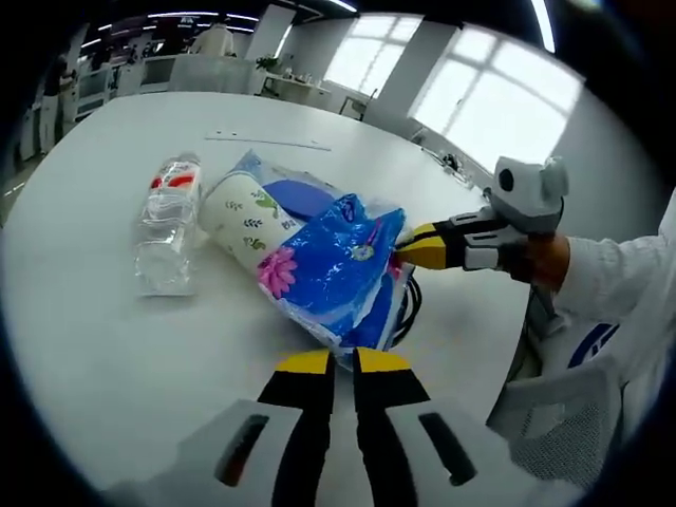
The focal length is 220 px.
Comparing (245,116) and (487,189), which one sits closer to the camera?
(245,116)

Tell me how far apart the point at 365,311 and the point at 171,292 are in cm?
14.5

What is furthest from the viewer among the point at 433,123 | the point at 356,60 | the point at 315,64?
the point at 315,64

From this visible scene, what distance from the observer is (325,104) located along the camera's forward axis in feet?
9.406

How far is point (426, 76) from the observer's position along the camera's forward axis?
2060 millimetres

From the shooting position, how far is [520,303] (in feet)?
1.262

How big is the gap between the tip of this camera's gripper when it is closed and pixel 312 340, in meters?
0.048

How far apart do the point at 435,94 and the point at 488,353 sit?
295.8 centimetres

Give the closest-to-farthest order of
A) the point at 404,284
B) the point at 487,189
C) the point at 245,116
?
1. the point at 404,284
2. the point at 245,116
3. the point at 487,189

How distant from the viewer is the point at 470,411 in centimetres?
15.8

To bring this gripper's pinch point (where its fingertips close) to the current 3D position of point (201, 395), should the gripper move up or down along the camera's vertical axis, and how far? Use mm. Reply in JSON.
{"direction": "down", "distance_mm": 40}

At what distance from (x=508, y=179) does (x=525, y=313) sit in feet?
1.247

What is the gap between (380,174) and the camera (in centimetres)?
51.4

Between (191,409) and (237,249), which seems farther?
(237,249)

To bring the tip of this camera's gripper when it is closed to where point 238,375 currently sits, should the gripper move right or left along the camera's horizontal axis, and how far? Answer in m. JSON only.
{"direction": "left", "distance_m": 0.068}

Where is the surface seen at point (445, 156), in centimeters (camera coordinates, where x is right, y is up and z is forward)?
(82.1, 77.4, 157.0)

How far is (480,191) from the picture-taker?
4.539ft

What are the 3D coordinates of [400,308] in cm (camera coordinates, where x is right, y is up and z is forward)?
(5.2, -5.2, 19.5)

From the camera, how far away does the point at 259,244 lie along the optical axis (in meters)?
0.147

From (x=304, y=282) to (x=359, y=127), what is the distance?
3.333ft

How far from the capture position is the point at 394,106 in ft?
8.295

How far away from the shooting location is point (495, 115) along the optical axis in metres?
1.627

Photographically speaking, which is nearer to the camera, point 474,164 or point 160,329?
point 160,329

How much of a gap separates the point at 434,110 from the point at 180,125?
9.119 feet

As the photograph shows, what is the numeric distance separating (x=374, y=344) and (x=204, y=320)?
0.125 metres

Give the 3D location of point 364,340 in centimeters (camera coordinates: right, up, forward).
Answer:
(1.4, -6.1, 14.3)

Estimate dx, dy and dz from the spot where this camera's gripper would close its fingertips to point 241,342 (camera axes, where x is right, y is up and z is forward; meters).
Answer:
(-0.071, -0.014, 0.012)
